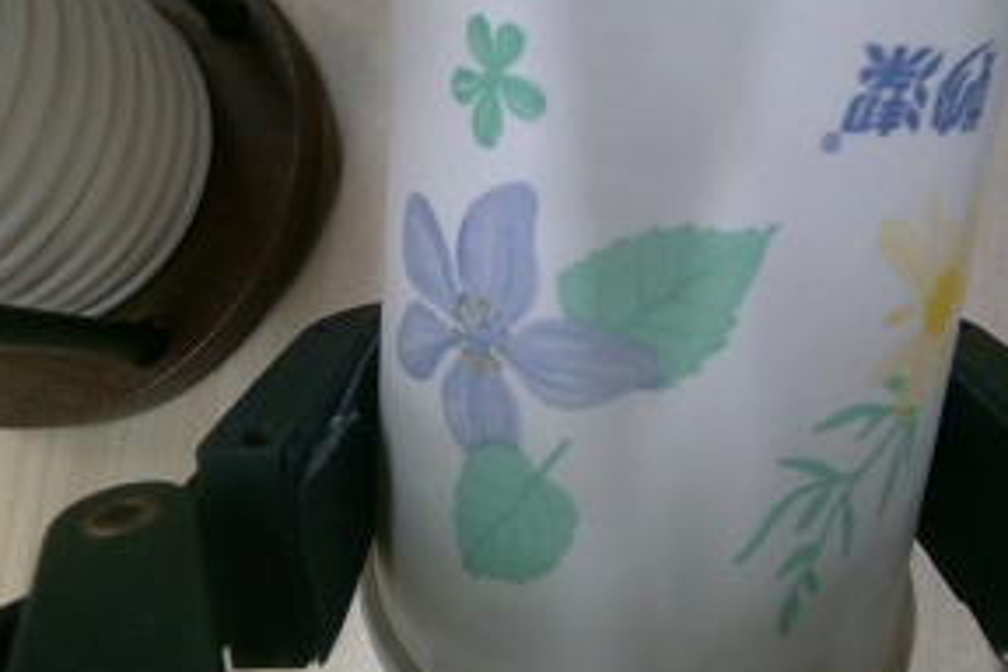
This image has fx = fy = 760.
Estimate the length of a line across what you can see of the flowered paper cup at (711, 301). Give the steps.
Actual size ≈ 4.5 cm
Edge pixels: (385, 288), (955, 312)
Size in the image = √((955 - 385)² + (312 - 288)²) = 571 px
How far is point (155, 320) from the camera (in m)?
0.142
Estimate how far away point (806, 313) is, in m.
0.050
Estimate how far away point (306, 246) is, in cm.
15.3
